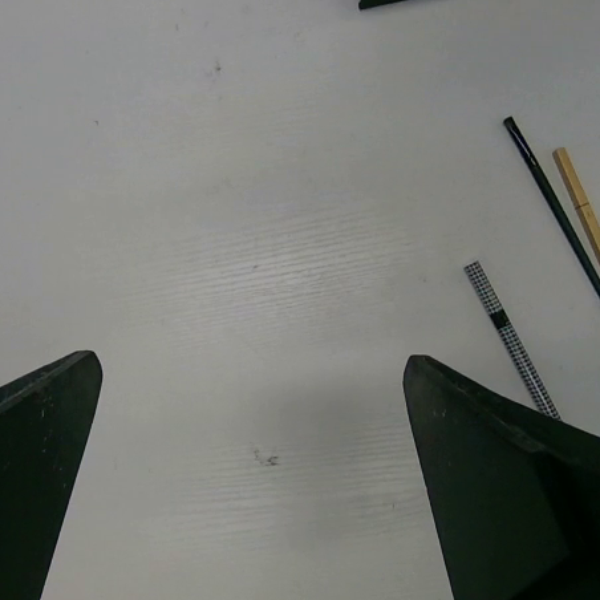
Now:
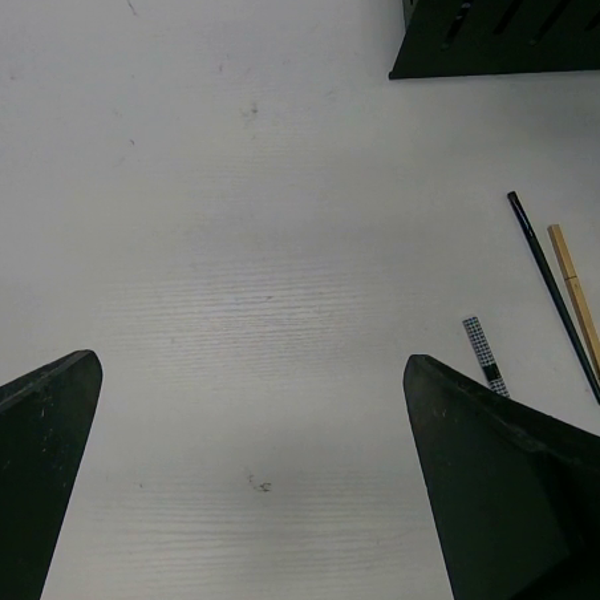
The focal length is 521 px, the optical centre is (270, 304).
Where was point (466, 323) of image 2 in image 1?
[468, 269]
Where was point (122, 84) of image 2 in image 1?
[78, 61]
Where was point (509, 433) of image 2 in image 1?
on the gripper
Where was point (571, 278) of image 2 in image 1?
[582, 205]
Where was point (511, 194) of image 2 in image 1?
[508, 120]
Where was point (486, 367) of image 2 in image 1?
[493, 314]
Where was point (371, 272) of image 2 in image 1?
[359, 227]
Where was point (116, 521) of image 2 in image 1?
[129, 506]
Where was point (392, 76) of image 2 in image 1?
[362, 6]
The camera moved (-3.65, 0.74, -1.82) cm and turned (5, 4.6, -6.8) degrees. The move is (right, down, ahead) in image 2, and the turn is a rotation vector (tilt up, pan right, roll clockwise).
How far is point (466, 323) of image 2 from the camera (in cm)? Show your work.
In image 1: (468, 269)
Lens distortion: small
With the camera's turn undone = (468, 269) rotated by (-5, -4.6, 6.8) degrees = (421, 335)
Shift in x = 421 - 466 = -45 px
Pixels from centre = 421 - 270 = 151 px
Depth = (focal length · move right - pixels from centre · move ahead) / shift = (521 · (-3.65) - 151 · (-1.82)) / (-45) = (-1901.65 - (-274.82)) / (-45) = -1626.83 / (-45) = 36.2 cm
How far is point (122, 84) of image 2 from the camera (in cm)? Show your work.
In image 1: (78, 61)
Lens distortion: small
With the camera's turn undone = (78, 61) rotated by (-5, -4.6, 6.8) degrees = (65, 85)
Shift in x = 65 - 122 = -57 px
Pixels from centre = 65 - 270 = -205 px
Depth = (focal length · move right - pixels from centre · move ahead) / shift = (521 · (-3.65) - (-205) · (-1.82)) / (-57) = (-1901.65 - 373.1) / (-57) = -2274.75 / (-57) = 39.9 cm
